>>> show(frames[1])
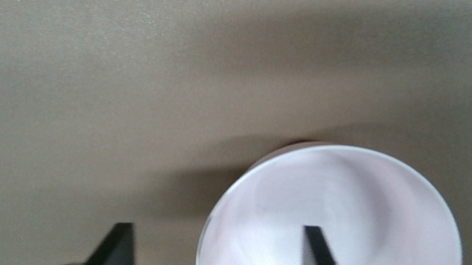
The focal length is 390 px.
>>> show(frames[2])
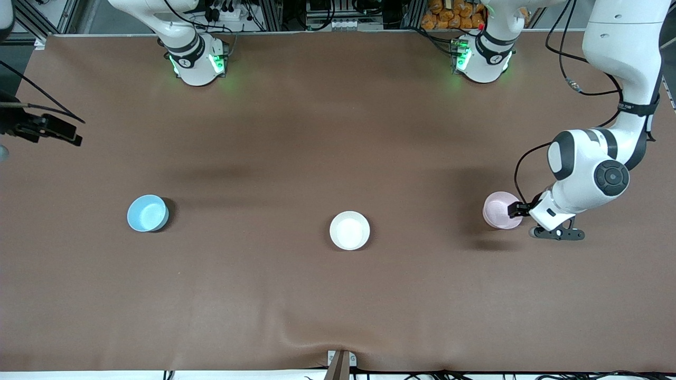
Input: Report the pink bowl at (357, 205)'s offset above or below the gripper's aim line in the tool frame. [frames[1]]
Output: Go 0.8 cm up.
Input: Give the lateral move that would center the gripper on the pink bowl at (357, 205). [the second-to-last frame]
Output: 7.2 cm right or so.
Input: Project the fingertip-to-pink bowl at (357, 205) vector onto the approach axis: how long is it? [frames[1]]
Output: About 4.2 cm along the axis.
